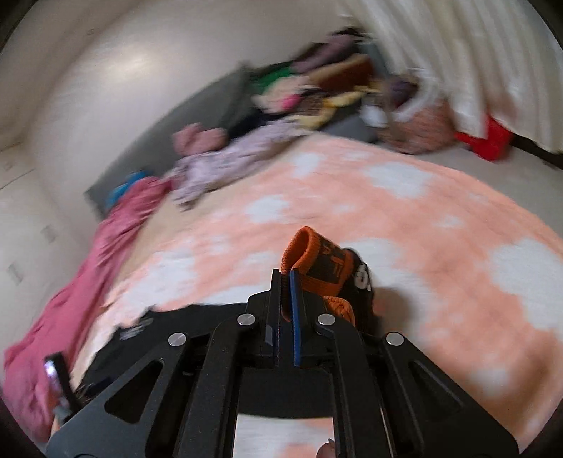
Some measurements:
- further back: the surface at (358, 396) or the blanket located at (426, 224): blanket located at (426, 224)
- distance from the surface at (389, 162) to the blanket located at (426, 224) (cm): 19
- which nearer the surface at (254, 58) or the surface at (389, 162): surface at (389, 162)
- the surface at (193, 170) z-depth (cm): 98
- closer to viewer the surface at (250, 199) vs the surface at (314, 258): surface at (314, 258)
